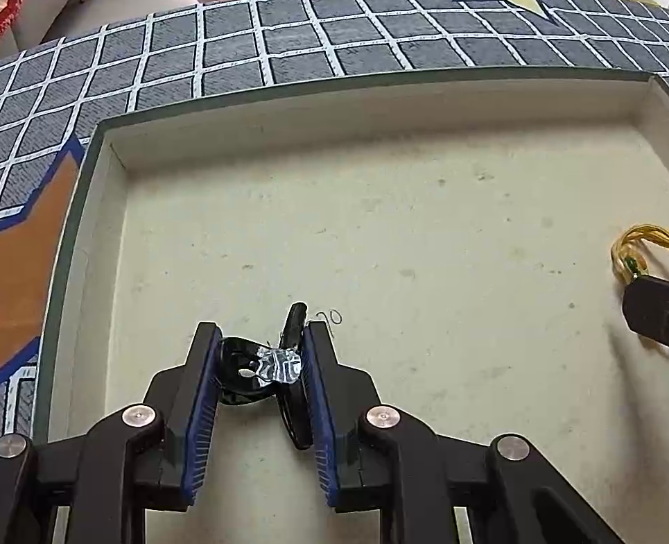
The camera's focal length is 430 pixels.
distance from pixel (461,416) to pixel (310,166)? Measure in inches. 4.5 in
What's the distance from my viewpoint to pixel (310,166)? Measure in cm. 17.6 cm
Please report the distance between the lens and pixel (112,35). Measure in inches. 10.0 in
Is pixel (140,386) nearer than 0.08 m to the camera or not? no
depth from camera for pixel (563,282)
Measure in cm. 14.9 cm
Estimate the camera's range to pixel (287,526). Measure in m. 0.110 m
